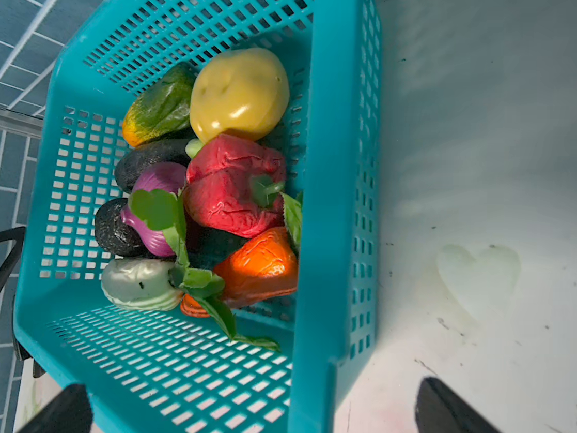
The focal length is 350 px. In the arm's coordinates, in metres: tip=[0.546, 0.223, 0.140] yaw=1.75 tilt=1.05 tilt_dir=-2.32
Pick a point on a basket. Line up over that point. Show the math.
Basket: pixel (216, 412)
Going straight down, the gripper lands at: (288, 389)
Gap right in the image ≈ -0.060 m
Gap up in the image ≈ -0.019 m
Image right, in the arm's axes = (cos(yaw), sin(yaw)) = (cos(1.75), sin(1.75)) = (-0.178, 0.984)
Image up, in the arm's axes = (-sin(yaw), cos(yaw)) = (-0.984, -0.178)
Move = gap right · image right + gap up · image up = -0.060 · (-0.178, 0.984) + (-0.019) · (-0.984, -0.178) = (0.029, -0.056) m
New position = tip + move = (0.546, 0.223) + (0.029, -0.056) = (0.575, 0.167) m
Distance to move = √(0.029² + (-0.056)²) = 0.063 m
Lined up before the move (within 0.02 m)? 0.063 ≥ 0.02, so no
